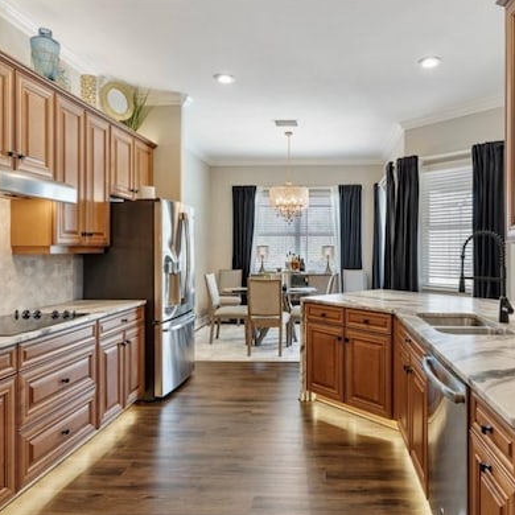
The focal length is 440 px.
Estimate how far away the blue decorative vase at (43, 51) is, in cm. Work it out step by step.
Edges: (45, 27), (45, 77)
Real size ≈ 32.9 cm
Apparent size = 77 - 27 = 50 px
Depth = focal length * real size / apparent size = 440 * 32.9 / 50 = 289.5 cm
